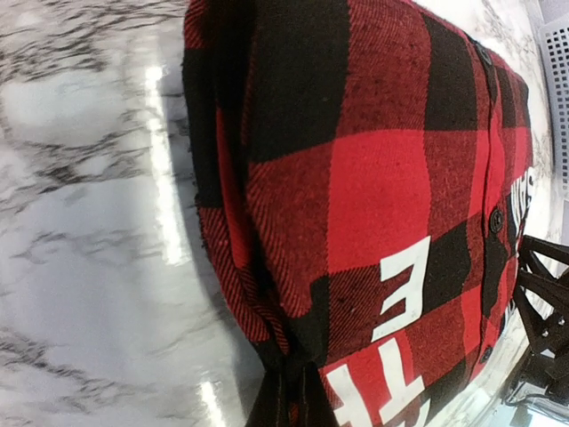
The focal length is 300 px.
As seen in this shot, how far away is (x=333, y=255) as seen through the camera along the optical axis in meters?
0.077

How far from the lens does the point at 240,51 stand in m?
0.056

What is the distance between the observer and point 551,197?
0.350 metres

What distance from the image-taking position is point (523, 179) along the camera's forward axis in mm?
163

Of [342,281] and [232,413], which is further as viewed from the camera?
[232,413]

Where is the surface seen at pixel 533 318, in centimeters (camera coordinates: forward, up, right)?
(18.5, -8.2, 20.4)

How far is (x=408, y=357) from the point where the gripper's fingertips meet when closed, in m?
0.050

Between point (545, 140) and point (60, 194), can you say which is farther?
point (545, 140)

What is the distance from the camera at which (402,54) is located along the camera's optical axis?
70 mm

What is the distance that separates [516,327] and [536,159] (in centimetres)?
22.5

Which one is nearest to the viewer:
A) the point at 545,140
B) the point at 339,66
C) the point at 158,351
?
the point at 339,66

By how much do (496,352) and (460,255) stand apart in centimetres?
27.3

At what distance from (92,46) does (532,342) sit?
32.4cm

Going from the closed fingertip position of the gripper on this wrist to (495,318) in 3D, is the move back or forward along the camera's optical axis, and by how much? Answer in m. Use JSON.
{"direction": "forward", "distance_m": 0.050}

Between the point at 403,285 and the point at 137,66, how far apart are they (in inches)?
4.35

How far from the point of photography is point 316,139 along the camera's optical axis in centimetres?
6.5

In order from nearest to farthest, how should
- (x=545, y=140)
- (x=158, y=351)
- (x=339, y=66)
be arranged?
(x=339, y=66), (x=158, y=351), (x=545, y=140)

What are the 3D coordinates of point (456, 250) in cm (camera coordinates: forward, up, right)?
(11.2, -1.3, 6.9)

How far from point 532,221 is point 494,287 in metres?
0.240

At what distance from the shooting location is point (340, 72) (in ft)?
0.203

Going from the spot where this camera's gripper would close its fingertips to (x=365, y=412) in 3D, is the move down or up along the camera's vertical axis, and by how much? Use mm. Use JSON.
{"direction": "down", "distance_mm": 23}

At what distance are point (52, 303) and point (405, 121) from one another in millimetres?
118

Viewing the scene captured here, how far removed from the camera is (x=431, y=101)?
8.3 cm

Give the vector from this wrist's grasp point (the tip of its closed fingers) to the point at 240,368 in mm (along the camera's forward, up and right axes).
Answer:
(11, -4, -20)

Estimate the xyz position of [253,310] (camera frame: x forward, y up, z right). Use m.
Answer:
(0.079, -0.025, -0.010)

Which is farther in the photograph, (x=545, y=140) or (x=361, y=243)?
(x=545, y=140)

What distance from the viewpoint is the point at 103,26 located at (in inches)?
2.59
